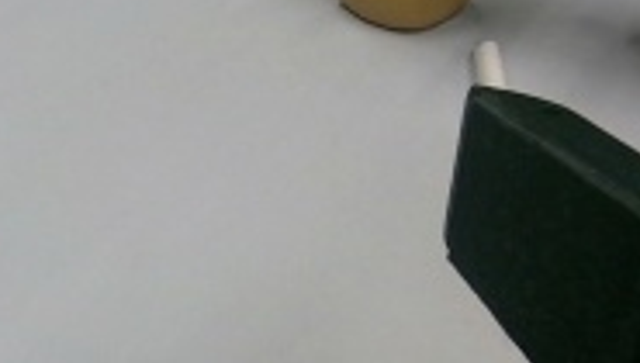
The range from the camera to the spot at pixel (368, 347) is 26.7 cm.
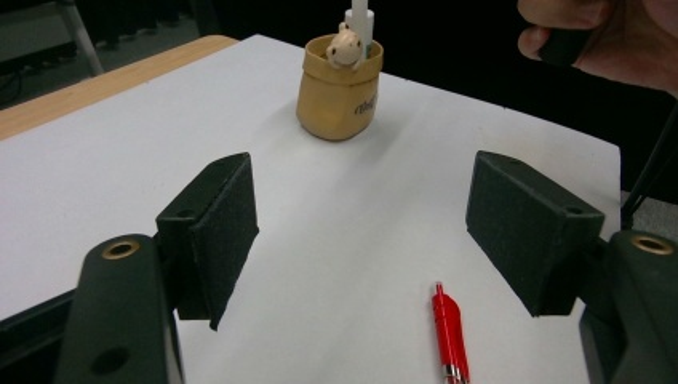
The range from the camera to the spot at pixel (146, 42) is 211.8 cm.
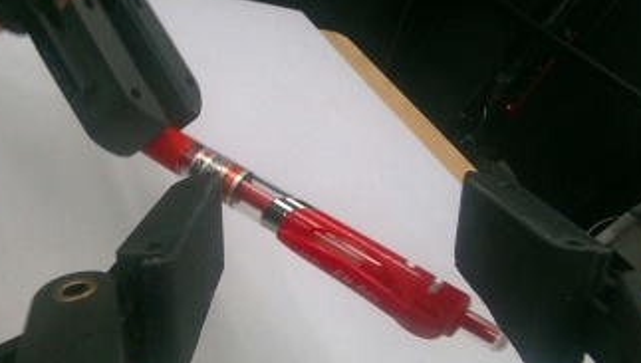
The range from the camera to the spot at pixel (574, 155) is 173.9 cm.
